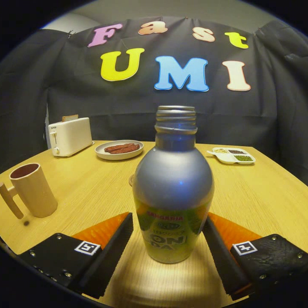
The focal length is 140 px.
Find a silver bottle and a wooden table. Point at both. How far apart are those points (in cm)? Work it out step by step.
Silver bottle: pixel (173, 184), depth: about 8.2 cm
Wooden table: pixel (269, 196), depth: about 24.3 cm
Gap across the image: about 23.2 cm
Depth gap = 24.3 - 8.2 = 16.1 cm
Straight-line distance = sqrt(gap across the image^2 + depth gap^2) = sqrt(23.2^2 + 16.1^2) = 28.2 cm
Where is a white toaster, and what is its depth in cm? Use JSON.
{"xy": [70, 136], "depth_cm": 50.2}
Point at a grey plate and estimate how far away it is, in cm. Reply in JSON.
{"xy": [106, 155], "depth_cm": 44.3}
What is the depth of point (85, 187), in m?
0.290
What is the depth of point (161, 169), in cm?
8.6
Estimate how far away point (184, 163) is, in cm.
8.7
